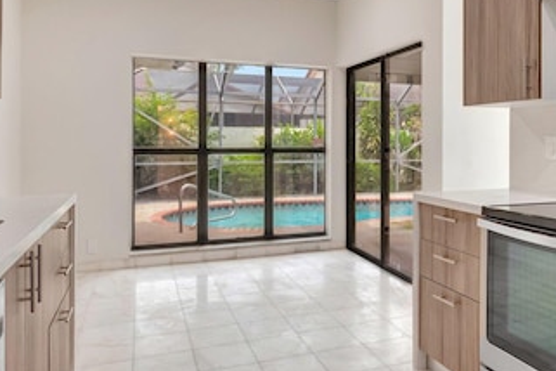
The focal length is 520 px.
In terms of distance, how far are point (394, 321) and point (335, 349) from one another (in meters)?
0.60

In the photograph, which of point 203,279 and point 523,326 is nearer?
point 523,326

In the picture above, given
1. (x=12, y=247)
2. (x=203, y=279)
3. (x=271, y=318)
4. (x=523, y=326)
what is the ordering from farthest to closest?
(x=203, y=279), (x=271, y=318), (x=523, y=326), (x=12, y=247)

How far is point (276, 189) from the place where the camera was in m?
5.70

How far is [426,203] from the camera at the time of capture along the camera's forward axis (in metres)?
2.61

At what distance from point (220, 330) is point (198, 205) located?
2.15 metres

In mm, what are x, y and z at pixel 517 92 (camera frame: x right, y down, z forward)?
(1142, -442, 2328)

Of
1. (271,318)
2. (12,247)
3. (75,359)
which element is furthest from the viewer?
(271,318)

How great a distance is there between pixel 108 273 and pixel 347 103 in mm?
2863

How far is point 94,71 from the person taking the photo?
512 centimetres

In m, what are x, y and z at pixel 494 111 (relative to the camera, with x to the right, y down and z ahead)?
(1.67, -0.57, 3.79)

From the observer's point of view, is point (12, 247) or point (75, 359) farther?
point (75, 359)

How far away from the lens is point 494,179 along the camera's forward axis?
12.5ft

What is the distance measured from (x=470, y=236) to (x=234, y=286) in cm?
260

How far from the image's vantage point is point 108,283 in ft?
15.7

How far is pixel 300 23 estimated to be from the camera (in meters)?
5.49

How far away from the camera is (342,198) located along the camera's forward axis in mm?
5652

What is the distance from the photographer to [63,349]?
2564 millimetres

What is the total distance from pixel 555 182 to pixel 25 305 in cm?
234

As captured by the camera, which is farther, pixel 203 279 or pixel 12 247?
pixel 203 279

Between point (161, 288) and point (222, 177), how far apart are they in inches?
56.0

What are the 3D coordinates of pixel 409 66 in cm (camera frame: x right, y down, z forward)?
(116, -104, 439)

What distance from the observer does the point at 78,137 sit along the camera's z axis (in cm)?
513
